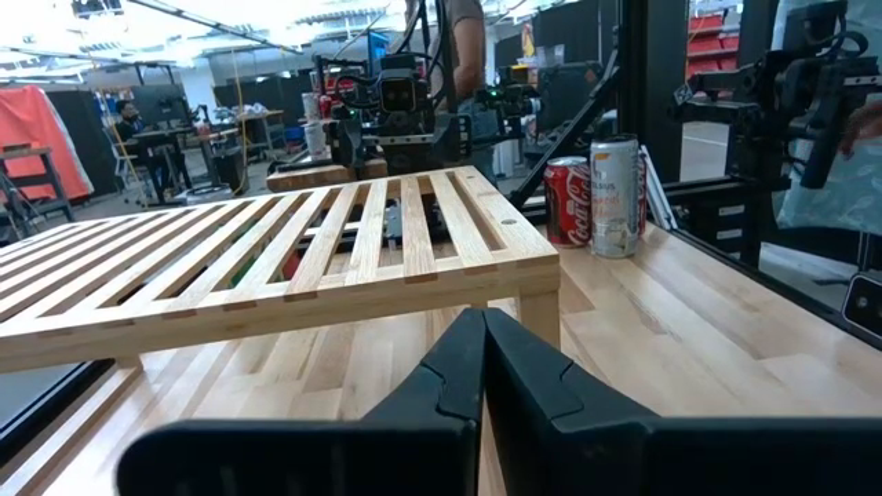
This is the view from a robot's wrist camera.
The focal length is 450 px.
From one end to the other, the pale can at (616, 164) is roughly 16 centimetres.
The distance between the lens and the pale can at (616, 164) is 56 centimetres.
